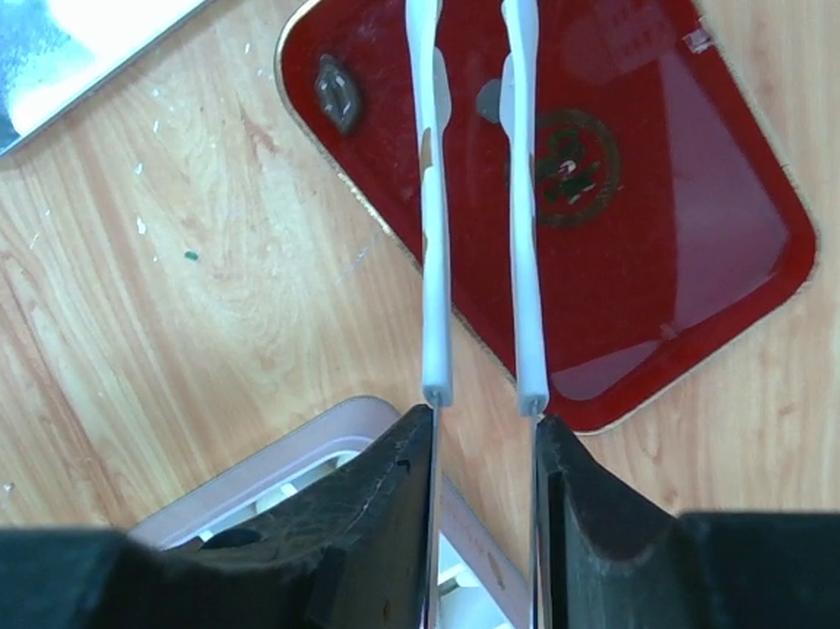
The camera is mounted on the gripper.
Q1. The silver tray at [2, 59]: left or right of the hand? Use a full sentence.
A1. The side of the gripper that the silver tray at [2, 59] is on is the left.

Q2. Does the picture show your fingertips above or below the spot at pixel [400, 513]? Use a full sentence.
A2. The fingertips appear above the spot at pixel [400, 513] in the picture.

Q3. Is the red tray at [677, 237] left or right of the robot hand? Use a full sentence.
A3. For alignment with the red tray at [677, 237], the direction of travel is right.

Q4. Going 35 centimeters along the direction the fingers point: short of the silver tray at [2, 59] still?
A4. No

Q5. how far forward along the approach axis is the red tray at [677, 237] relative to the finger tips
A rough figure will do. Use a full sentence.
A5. The gripper's remaining advance to be level with the red tray at [677, 237] is 16 centimeters.

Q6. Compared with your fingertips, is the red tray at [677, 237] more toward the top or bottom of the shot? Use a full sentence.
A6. The red tray at [677, 237] is nearer the top of the shot than the fingertips.

